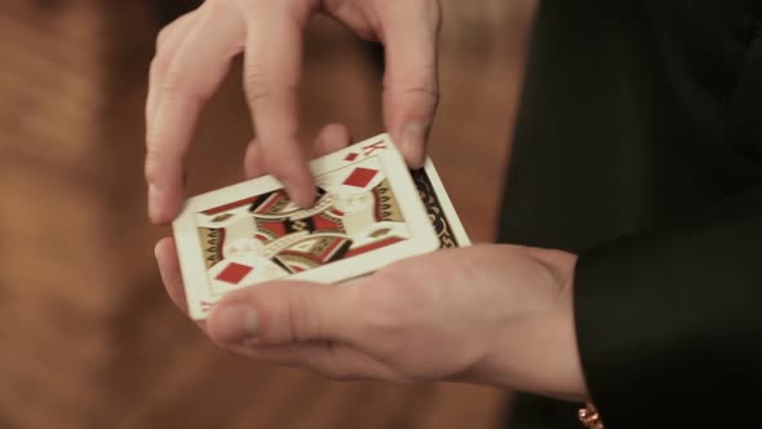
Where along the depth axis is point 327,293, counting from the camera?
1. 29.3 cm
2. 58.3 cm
1.
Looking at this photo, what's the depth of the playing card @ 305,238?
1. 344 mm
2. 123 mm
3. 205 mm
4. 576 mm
1.
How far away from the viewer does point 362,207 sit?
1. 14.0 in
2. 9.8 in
1.
